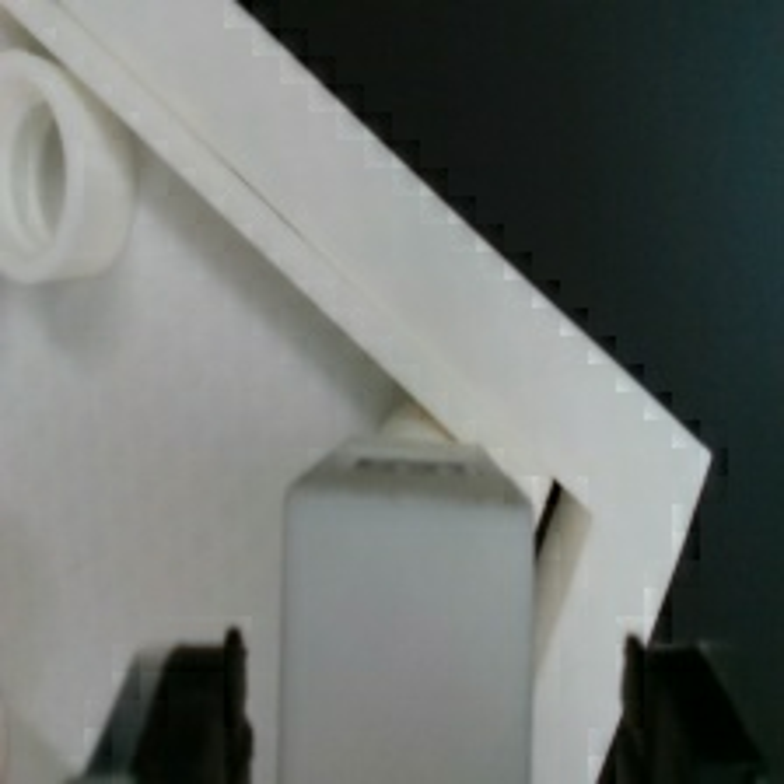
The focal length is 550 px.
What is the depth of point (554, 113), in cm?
15.0
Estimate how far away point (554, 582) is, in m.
0.137
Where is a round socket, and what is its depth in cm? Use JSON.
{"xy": [43, 176], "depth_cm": 15.7}
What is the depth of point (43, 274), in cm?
14.2
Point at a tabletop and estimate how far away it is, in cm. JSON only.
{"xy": [663, 222], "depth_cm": 14.9}
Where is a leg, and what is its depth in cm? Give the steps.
Position in the image: (411, 596)
Opposite edges: (285, 600), (530, 600)
Size in the image = 530 - 285 = 245 px
Real size ~ 2.9 cm
Distance from the camera = focal length * real size / size in the image = 550 * 2.9 / 245 = 6.5 cm
